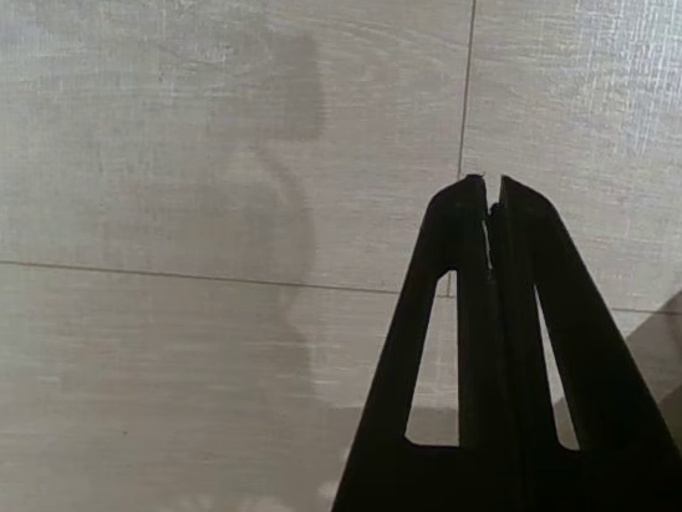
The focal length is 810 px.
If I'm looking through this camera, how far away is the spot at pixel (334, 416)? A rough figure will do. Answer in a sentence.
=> I'd say 543 millimeters.
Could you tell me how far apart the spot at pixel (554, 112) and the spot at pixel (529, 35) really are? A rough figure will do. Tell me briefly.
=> Estimated: 47 millimeters.
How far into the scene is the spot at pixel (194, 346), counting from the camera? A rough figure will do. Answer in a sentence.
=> The camera is 540 millimeters from the spot at pixel (194, 346).
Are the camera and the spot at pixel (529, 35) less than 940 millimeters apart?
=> yes
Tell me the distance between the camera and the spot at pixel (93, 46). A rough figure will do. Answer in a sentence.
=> It's 488 millimeters away.
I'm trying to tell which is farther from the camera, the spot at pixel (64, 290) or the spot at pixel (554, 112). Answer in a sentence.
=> The spot at pixel (64, 290) is deeper.
